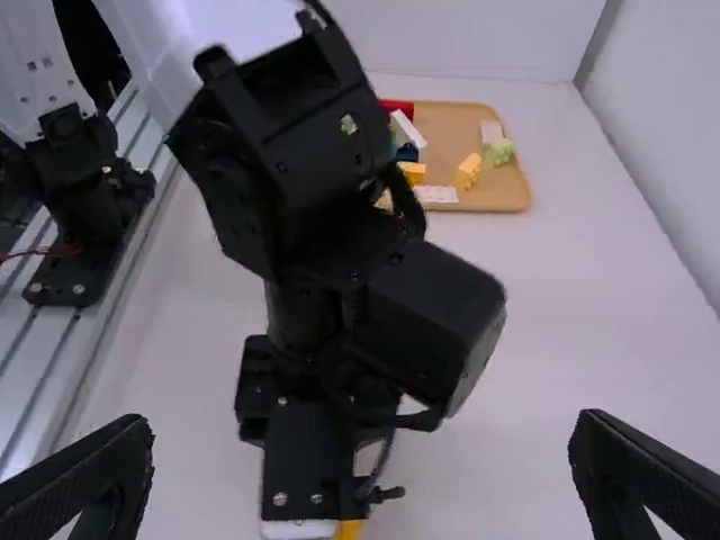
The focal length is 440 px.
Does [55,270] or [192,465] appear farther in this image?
[55,270]

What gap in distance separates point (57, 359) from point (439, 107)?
653 mm

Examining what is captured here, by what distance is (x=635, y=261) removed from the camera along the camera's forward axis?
0.553 metres

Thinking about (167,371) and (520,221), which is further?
(520,221)

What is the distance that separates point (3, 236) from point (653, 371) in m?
0.702

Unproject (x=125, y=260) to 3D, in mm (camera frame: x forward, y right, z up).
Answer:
(468, -252, 16)

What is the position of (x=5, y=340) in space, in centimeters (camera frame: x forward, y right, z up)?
(39.1, -31.9, -5.8)

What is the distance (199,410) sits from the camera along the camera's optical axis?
40.4cm

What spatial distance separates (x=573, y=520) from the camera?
1.183 ft

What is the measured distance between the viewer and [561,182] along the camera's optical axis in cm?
64.6

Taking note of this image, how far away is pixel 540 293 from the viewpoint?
512 millimetres

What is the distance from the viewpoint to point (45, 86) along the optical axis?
318 millimetres

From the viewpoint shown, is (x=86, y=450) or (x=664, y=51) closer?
(x=86, y=450)

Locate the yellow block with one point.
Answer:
[350,529]

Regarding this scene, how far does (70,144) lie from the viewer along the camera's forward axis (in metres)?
0.363

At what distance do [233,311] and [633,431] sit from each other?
1.434ft

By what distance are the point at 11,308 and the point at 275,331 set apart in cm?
32.8

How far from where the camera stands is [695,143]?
0.578 metres
